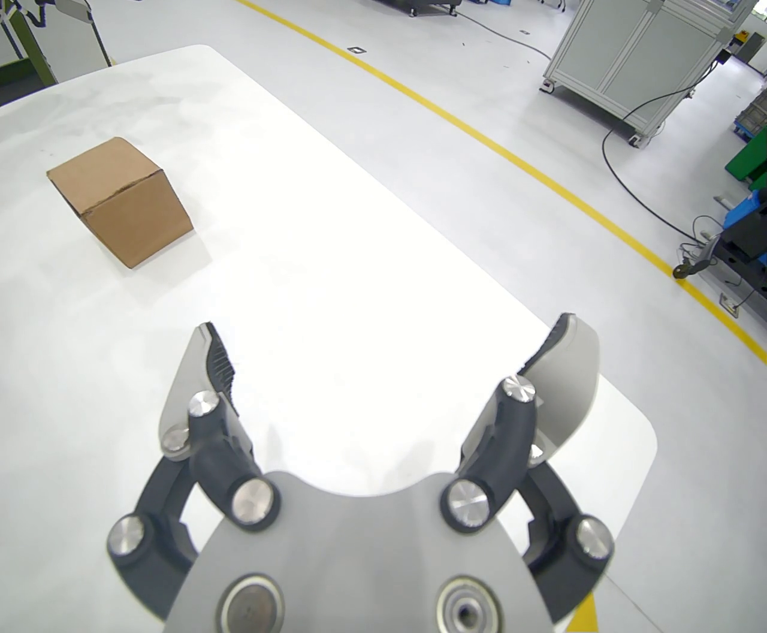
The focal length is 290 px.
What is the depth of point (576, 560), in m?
0.055
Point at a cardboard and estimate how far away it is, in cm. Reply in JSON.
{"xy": [115, 190], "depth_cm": 24.1}
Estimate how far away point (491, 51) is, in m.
2.275
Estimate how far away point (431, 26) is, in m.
2.337
